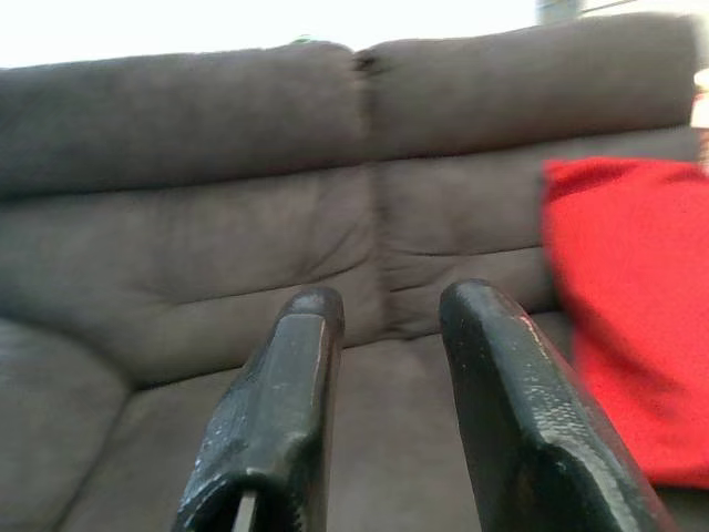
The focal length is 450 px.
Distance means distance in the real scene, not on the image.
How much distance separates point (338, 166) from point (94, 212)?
410 mm

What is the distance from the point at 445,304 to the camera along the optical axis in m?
0.096

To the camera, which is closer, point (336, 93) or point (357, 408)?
point (357, 408)

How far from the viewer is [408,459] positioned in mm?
507

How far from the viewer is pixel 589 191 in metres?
0.794

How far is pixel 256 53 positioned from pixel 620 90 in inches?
26.33

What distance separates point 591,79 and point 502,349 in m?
0.921

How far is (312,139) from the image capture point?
2.524 feet

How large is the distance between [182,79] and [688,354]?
2.591 feet

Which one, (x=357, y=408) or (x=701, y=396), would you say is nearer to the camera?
(x=701, y=396)

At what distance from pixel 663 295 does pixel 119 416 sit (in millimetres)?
785

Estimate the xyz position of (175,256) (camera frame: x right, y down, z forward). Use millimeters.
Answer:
(-285, 1, 714)

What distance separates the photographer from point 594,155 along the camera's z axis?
2.762 ft

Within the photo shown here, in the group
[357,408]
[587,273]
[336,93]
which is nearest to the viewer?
[357,408]

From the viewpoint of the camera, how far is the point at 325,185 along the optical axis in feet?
2.603

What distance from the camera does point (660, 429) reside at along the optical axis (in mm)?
466

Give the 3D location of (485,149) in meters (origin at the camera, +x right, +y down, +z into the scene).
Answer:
(0.247, -0.201, 0.836)

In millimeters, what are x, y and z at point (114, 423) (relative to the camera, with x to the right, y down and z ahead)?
(-345, 242, 639)

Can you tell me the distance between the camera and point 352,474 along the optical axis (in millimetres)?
487

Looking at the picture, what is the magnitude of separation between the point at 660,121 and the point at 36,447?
1.138 meters

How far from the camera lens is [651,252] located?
655 mm

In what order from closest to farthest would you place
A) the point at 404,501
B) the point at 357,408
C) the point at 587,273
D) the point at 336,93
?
the point at 404,501 → the point at 357,408 → the point at 587,273 → the point at 336,93

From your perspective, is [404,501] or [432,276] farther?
[432,276]
